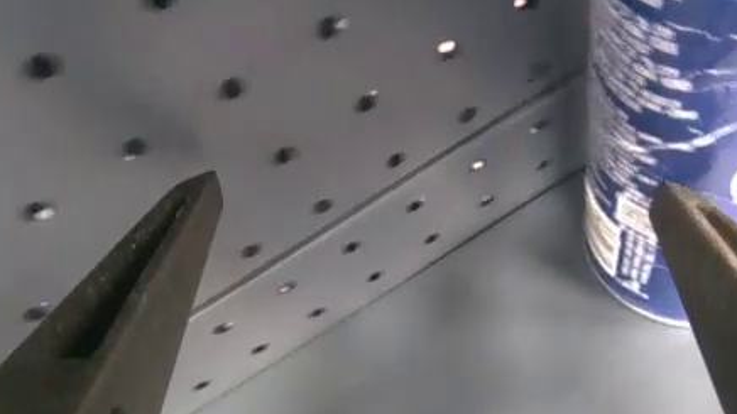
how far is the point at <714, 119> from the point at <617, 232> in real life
Around 5.1 cm.
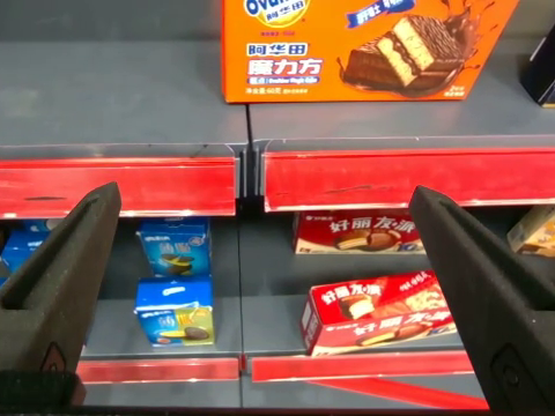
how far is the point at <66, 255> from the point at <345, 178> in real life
Around 20.4 cm.
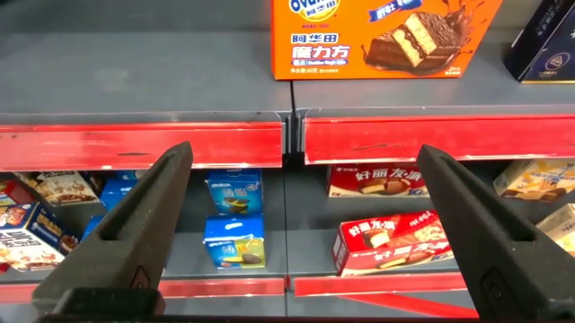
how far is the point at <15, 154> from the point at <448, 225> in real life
Around 32.3 cm.
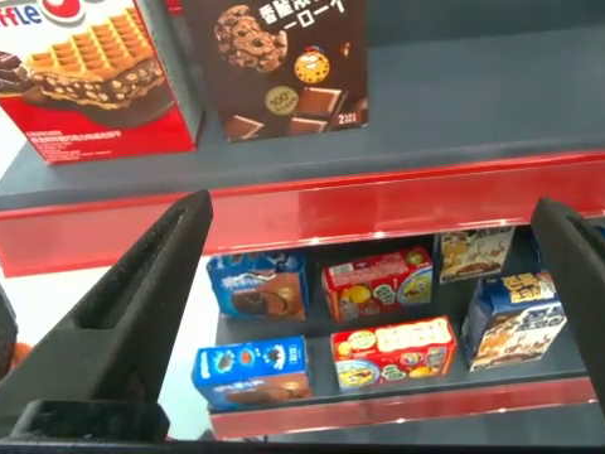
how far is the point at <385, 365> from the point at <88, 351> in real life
Around 45.6 cm.
